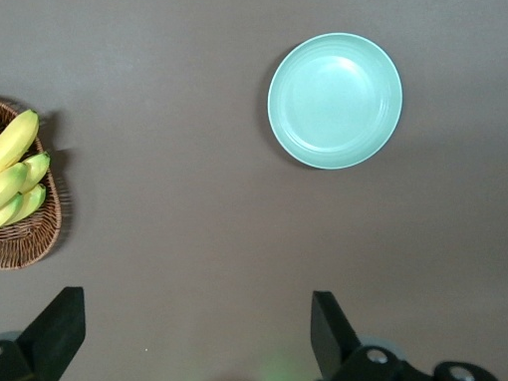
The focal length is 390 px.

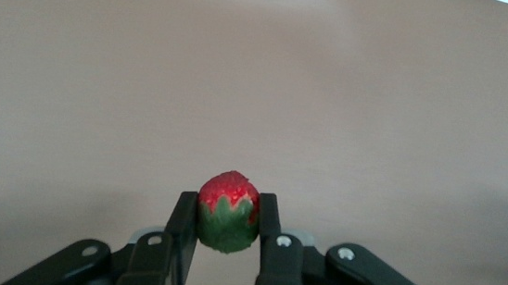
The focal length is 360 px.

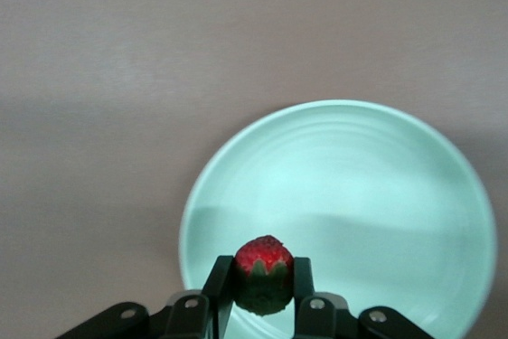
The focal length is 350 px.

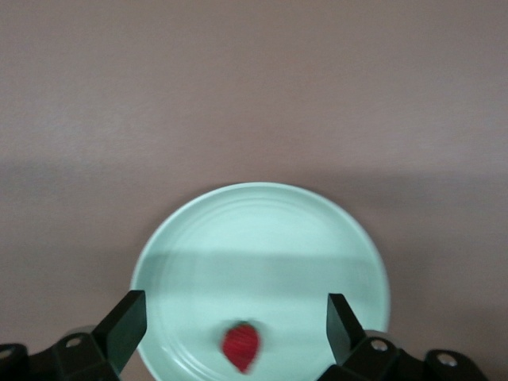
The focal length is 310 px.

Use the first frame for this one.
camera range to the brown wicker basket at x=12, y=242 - 63 cm
